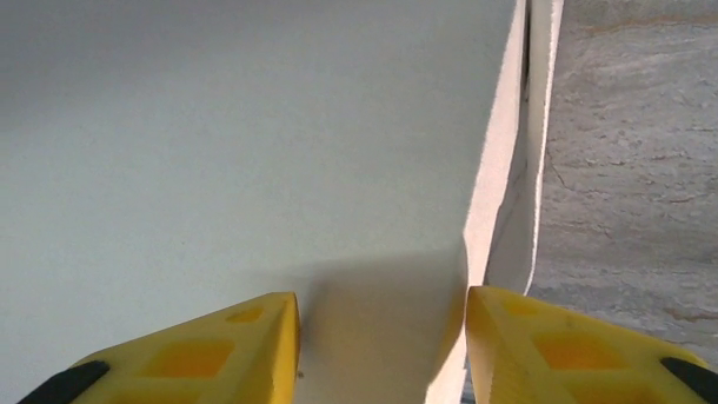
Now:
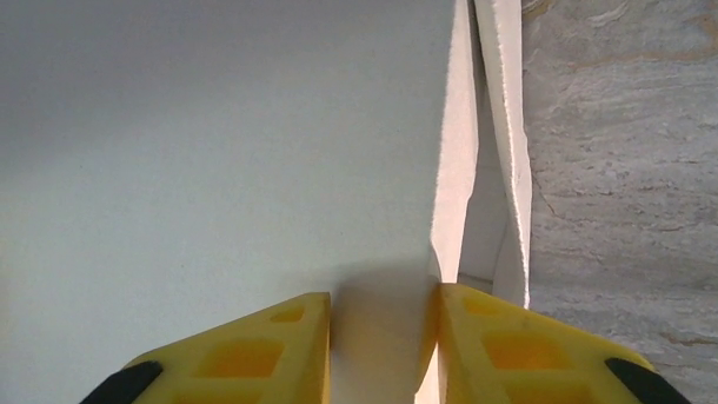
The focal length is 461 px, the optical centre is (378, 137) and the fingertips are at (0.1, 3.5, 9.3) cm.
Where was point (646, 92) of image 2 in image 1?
[663, 57]
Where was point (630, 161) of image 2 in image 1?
[643, 130]
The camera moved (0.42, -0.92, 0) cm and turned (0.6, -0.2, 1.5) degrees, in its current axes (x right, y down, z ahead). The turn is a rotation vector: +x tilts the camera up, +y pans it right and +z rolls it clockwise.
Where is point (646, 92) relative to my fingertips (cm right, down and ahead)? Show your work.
Match in image 1: (663, 57)
Lens distortion: small
With the camera's turn undone = (663, 57) rotated by (-0.6, 0.2, -1.5) degrees = (663, 54)
Disparity in y = 54 − 92 = -38 px
Pixels from centre = 54 − 137 = -83 px
Depth = (focal length × move down − pixels from centre × move ahead) ÷ disparity = (461 × (-0.92) − (-83) × 0) ÷ (-38) = (-424.12 − 0) ÷ (-38) = -424.12 ÷ (-38) = 11.2 cm
Right of the camera = (x − centre x) × depth ÷ focal length = (646 − 378) × 11.2 ÷ 461 = 6.5 cm
Down from the camera = (y − centre y) × depth ÷ focal length = (92 − 137) × 11.2 ÷ 461 = -1.1 cm
Offset = (right, down, depth) − fingertips = (6.5, -1.1, 11.2) − (0.1, 3.5, 9.3) = (6.4, -4.6, 1.9) cm
Between the fingers? no
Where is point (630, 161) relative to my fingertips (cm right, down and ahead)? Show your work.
Match in image 1: (643, 130)
Lens distortion: small
With the camera's turn undone = (643, 130) rotated by (-0.6, 0.2, -1.5) degrees = (645, 128)
Disparity in y = 128 − 161 = -33 px
Pixels from centre = 128 − 137 = -9 px
Depth = (focal length × move down − pixels from centre × move ahead) ÷ disparity = (461 × (-0.92) − (-9) × 0) ÷ (-33) = (-424.12 − 0) ÷ (-33) = -424.12 ÷ (-33) = 12.9 cm
Right of the camera = (x − centre x) × depth ÷ focal length = (630 − 378) × 12.9 ÷ 461 = 7.1 cm
Down from the camera = (y − centre y) × depth ÷ focal length = (161 − 137) × 12.9 ÷ 461 = 0.7 cm
Offset = (right, down, depth) − fingertips = (7.1, 0.7, 12.9) − (0.1, 3.5, 9.3) = (7.0, -2.8, 3.6) cm
Between the fingers? no
